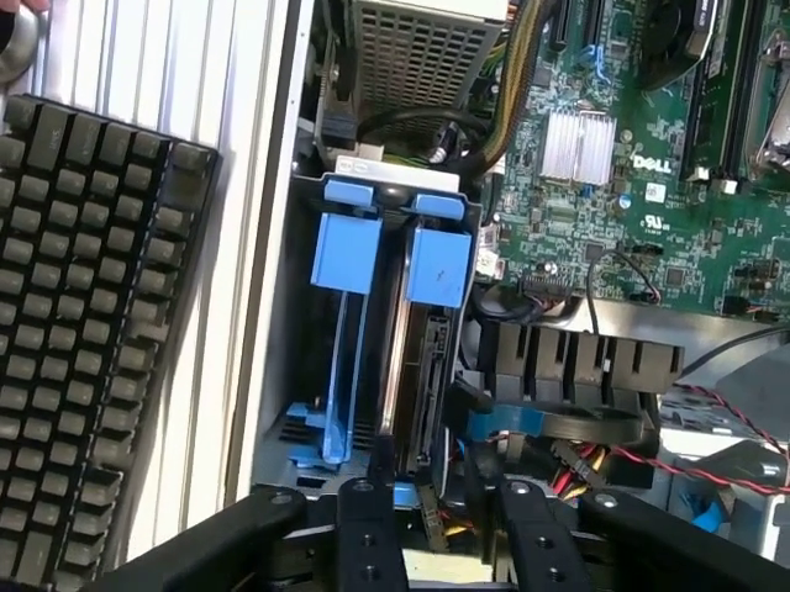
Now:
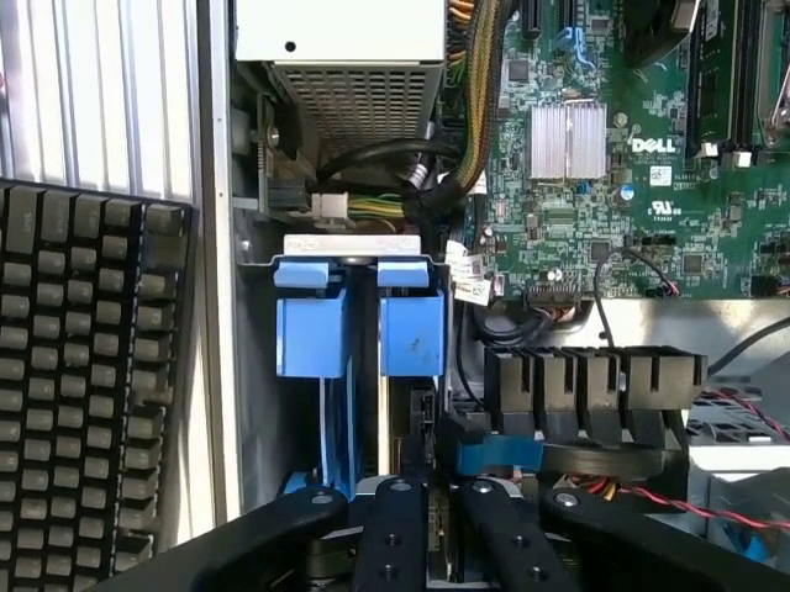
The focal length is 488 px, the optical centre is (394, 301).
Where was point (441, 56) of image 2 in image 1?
[503, 18]
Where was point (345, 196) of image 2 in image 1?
[381, 149]
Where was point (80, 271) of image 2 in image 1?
[98, 196]
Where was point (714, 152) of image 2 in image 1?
[705, 176]
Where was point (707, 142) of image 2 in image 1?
[701, 166]
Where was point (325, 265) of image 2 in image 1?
[370, 189]
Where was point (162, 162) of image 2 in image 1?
[193, 108]
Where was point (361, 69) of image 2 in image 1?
[430, 19]
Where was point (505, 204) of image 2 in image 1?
[514, 196]
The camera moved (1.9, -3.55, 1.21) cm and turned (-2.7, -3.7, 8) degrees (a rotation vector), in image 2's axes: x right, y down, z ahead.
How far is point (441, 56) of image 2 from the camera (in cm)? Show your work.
Match in image 1: (503, 18)
Lens distortion: small
With the camera's turn undone = (503, 18) rotated by (2.7, 3.7, -8) degrees = (496, -33)
Shift in y = -33 - 56 = -89 px
Pixels from centre = -33 - 301 = -334 px
Depth = (focal length * move down - pixels from centre * move ahead) / shift = (488 * (-3.55) - (-334) * 1.21) / (-89) = (-1732.4 - (-404.14)) / (-89) = -1328.26 / (-89) = 14.9 cm
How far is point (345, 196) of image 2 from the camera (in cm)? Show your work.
Match in image 1: (381, 149)
Lens distortion: small
With the camera's turn undone = (381, 149) rotated by (2.7, 3.7, -8) degrees = (390, 125)
Shift in y = 125 - 196 = -71 px
Pixels from centre = 125 - 301 = -176 px
Depth = (focal length * move down - pixels from centre * move ahead) / shift = (488 * (-3.55) - (-176) * 1.21) / (-71) = (-1732.4 - (-212.96)) / (-71) = -1519.44 / (-71) = 21.4 cm
